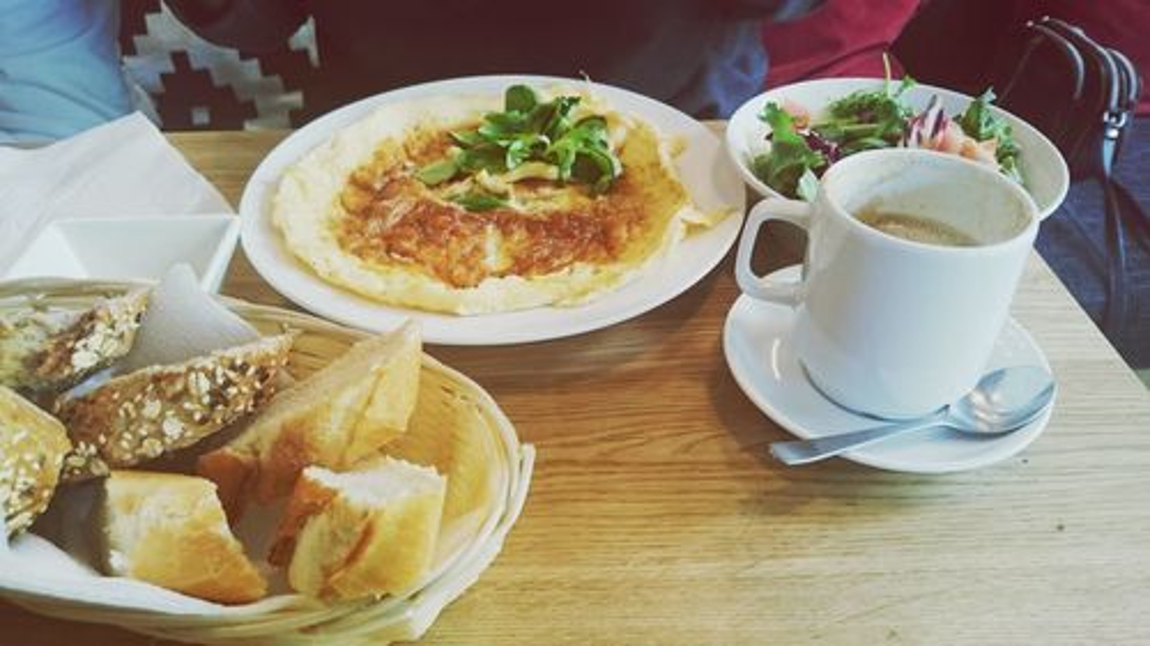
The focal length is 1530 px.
Input: Planning a pinch grasp: is the white coffee mug at (898, 283) narrower than the 60mm finger gap?
Output: Nope.
Input: Give me the longest visible dimension of the bread slice at (169, 405). Answer in mm.
Output: I'd put the bread slice at (169, 405) at 95mm.
Input: Longest visible extent of the white saucer at (824, 417)? Answer in mm.
Output: My estimate is 142mm.
Input: What's the end-to-end length of the omelette at (488, 208)? Answer in mm.
Output: Looks like 239mm.
Input: Which one is deeper in the image, the omelette at (488, 208) or the bread slice at (169, 405)?
Output: Probably the omelette.
